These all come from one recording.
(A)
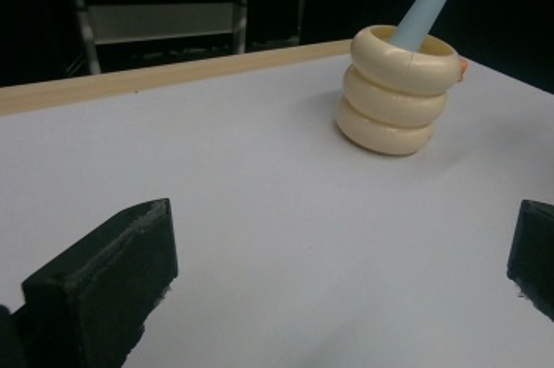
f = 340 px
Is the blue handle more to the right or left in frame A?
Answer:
Right
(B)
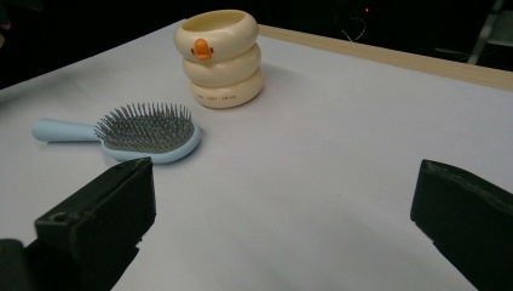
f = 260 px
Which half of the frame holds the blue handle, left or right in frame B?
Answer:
Left
